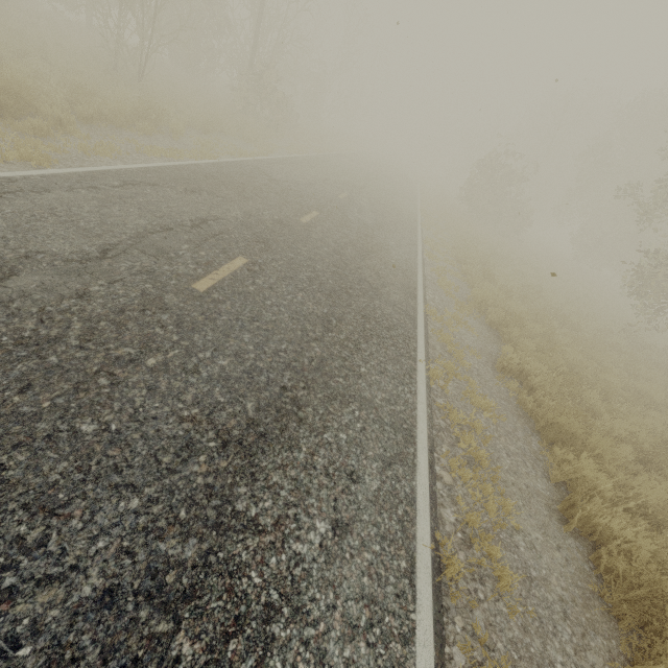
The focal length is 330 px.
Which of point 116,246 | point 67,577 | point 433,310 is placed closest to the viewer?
point 67,577

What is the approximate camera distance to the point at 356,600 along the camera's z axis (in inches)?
101

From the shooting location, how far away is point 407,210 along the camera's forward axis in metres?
18.0

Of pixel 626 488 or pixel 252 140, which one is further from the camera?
pixel 252 140

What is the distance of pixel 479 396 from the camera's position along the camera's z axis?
6160 mm

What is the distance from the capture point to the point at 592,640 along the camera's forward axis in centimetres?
332

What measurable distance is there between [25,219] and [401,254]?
29.3 ft

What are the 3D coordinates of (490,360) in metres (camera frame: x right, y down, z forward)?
(3.55, 0.61, 7.60)

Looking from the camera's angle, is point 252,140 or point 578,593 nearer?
point 578,593

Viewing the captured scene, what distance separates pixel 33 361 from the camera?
9.47 feet

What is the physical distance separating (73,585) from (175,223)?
17.7ft

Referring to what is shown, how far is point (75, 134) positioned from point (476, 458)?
35.4ft

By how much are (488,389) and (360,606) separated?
16.2 feet

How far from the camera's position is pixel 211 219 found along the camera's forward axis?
6664 mm

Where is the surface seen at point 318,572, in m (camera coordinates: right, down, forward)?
(-0.12, 1.85, 2.59)

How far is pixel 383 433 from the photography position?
4.09 m

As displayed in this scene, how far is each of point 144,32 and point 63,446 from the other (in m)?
15.9

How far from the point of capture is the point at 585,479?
4.79m

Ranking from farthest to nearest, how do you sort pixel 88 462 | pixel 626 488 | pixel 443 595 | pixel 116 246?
pixel 626 488 → pixel 116 246 → pixel 443 595 → pixel 88 462

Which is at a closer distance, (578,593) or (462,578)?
(462,578)

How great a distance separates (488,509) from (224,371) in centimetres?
354
